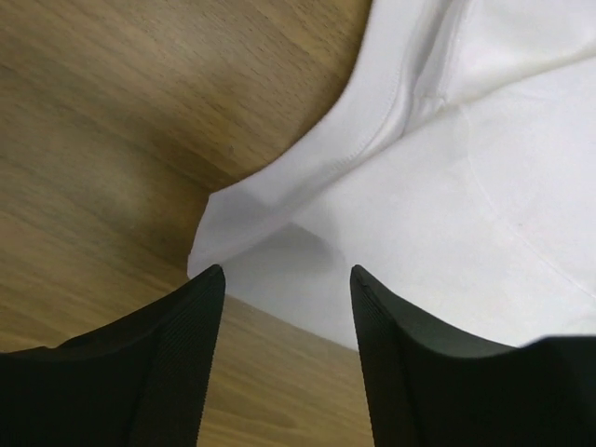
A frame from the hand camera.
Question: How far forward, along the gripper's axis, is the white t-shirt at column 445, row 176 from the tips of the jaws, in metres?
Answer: about 0.049 meters

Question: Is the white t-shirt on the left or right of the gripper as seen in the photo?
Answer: right

